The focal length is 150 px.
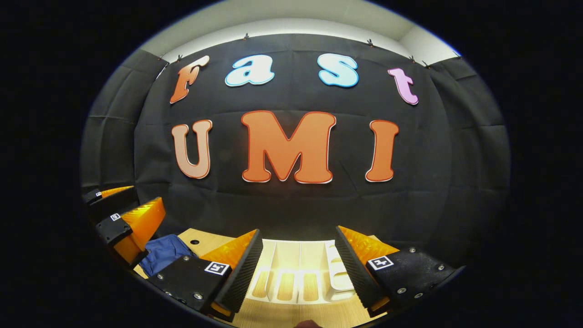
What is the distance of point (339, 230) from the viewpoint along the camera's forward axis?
0.135 meters

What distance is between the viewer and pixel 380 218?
586 millimetres

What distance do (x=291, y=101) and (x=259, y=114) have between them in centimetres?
13.5

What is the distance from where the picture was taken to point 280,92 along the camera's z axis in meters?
0.506

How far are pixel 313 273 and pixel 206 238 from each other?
579 mm

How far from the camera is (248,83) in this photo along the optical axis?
19.92 inches

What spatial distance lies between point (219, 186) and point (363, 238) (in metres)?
0.611

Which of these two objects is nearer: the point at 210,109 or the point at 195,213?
the point at 210,109

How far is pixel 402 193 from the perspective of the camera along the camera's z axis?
558mm

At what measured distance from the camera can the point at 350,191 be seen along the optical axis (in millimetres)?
560

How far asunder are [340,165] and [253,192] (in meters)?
0.367

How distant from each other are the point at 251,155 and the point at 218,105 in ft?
0.996

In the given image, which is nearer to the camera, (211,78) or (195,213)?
(211,78)

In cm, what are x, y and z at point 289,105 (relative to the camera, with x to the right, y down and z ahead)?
(-1.4, -27.2, 51.1)

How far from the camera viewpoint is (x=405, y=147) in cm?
52.1

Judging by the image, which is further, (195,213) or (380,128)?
(195,213)

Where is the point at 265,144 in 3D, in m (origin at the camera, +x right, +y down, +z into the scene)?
(-0.100, -0.098, 0.531)

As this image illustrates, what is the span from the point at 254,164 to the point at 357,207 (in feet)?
1.574

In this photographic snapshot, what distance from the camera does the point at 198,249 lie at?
488 millimetres

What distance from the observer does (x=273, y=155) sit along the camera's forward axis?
0.537 metres

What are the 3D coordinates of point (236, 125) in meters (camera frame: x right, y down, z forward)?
(-0.227, -0.191, 0.530)
